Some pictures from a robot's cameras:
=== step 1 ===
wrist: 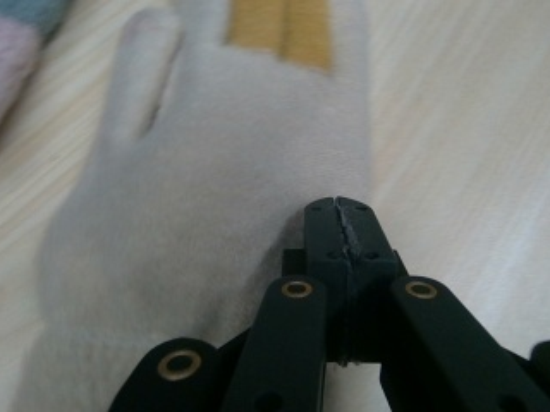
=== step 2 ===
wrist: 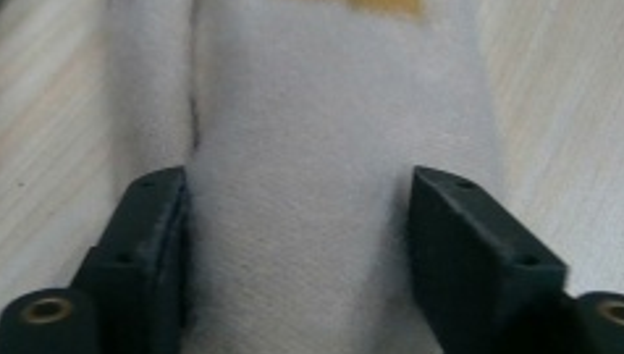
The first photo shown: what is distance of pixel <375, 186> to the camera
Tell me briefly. Seen from the camera, pixel <375, 186> lies at a depth of 12.1 cm.
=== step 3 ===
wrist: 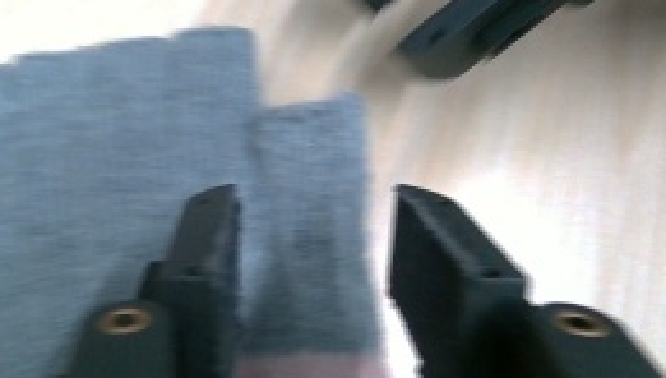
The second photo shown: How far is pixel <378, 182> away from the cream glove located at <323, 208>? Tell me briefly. Pixel <378, 182> and the cream glove located at <323, 208> sit about 1.1 cm from each other.
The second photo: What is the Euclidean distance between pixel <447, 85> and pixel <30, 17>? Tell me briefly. The distance separating pixel <447, 85> and pixel <30, 17> is roughly 10.1 cm.
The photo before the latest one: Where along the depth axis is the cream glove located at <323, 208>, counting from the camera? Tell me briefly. The cream glove located at <323, 208> is at a depth of 9.5 cm.
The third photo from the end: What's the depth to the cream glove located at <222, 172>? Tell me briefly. The estimated depth of the cream glove located at <222, 172> from the camera is 10.2 cm.
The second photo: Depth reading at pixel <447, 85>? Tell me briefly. Looking through the camera, pixel <447, 85> is about 11.5 cm away.
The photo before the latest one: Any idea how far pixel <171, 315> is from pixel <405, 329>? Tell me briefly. Going straight from pixel <171, 315> to pixel <405, 329> covers 3.7 cm.
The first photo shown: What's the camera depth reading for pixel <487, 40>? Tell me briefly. The distance from the camera to pixel <487, 40> is 14.1 cm.
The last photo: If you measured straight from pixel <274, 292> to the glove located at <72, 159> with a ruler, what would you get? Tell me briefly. The vector from pixel <274, 292> to the glove located at <72, 159> has a length of 6.6 cm.
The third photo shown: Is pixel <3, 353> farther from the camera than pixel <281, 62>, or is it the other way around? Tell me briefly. Of pixel <3, 353> and pixel <281, 62>, the more distant from the viewpoint is pixel <281, 62>.
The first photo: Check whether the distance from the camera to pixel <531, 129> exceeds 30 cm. No
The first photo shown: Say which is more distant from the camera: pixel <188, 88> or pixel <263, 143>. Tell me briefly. Of pixel <188, 88> and pixel <263, 143>, the more distant from the viewpoint is pixel <188, 88>.
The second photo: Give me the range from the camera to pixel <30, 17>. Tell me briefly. Seen from the camera, pixel <30, 17> lies at a depth of 13.5 cm.
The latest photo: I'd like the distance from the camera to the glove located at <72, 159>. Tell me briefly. Seen from the camera, the glove located at <72, 159> lies at a depth of 14.4 cm.
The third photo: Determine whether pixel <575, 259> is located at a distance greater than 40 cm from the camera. No
